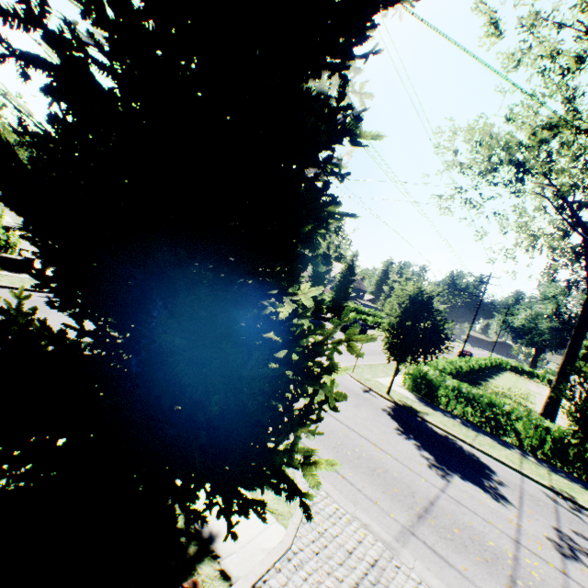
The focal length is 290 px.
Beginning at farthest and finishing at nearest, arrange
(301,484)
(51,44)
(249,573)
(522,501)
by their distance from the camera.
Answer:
(522,501) > (301,484) > (249,573) > (51,44)

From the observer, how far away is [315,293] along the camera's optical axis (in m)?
4.54

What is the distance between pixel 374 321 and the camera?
170 ft

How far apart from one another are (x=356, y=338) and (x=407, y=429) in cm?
1150

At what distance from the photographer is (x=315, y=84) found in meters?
4.12

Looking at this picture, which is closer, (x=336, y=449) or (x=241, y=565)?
(x=241, y=565)

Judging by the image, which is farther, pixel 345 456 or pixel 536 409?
pixel 536 409

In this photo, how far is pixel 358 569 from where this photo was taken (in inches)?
201

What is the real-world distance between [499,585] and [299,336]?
23.7ft

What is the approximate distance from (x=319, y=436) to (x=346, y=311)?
7.50 meters

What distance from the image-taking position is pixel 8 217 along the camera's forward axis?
37250 millimetres

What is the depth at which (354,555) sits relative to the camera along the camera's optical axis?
534 cm

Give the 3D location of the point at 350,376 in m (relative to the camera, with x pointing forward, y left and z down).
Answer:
(17.03, -3.27, 4.76)

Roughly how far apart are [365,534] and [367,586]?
110 centimetres

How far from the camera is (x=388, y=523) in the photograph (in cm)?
645

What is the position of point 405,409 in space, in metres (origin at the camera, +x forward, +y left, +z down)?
(14.45, -5.49, 5.67)

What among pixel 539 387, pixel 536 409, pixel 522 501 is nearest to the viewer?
pixel 522 501

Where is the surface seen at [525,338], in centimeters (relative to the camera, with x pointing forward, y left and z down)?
(6962, -5494, 1055)

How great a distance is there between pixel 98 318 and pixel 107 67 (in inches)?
102

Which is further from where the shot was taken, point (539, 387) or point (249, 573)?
point (539, 387)

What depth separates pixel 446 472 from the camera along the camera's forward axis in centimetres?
957

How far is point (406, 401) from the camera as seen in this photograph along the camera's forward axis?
15609mm

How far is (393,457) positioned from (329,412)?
2635 millimetres
